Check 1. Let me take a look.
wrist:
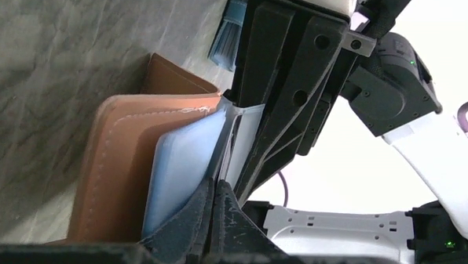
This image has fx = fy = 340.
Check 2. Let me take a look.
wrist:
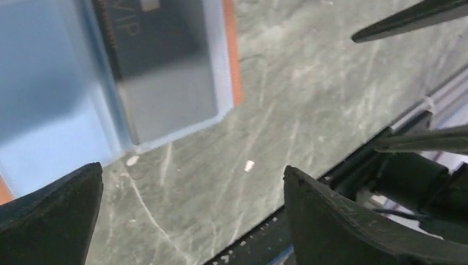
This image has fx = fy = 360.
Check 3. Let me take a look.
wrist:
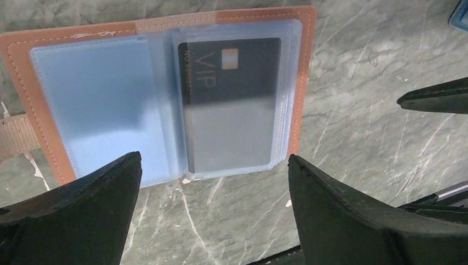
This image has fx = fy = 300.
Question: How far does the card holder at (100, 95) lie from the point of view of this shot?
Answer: Depth: 148mm.

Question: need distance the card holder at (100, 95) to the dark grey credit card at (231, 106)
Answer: Somewhere around 70mm.

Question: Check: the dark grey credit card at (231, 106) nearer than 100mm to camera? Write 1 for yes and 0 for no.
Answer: 0

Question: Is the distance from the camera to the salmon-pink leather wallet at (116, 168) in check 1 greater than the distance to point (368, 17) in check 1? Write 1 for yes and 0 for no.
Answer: 0

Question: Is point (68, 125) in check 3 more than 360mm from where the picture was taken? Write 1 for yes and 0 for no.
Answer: 0

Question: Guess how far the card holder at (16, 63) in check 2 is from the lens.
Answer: That's 145mm.

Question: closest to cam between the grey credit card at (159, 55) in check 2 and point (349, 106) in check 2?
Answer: The nearer one is the grey credit card at (159, 55) in check 2.

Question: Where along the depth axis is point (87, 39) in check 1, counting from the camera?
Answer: Looks like 136mm.

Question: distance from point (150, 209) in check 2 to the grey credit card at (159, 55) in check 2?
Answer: Straight line: 114mm.

